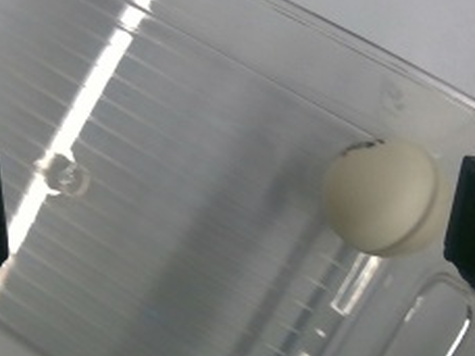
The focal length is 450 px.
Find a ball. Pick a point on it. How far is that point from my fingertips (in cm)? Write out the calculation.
Where the fingertips would meet: pixel (226, 167), depth ≈ 11.2 cm
Ball: pixel (378, 194), depth ≈ 14.0 cm
Ahead = object depth − fingertip depth = 14.0 − 11.2 = 2.8 cm
Right of the fingertips ≈ 5.0 cm
Down from the fingertips ≈ 1.0 cm
Distance = √(ahead² + right² + down²) = √(2.8² + 5.0² + 1.0²) = 5.8 cm
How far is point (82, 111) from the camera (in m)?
0.193
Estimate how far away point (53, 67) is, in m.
0.195
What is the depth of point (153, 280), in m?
0.189
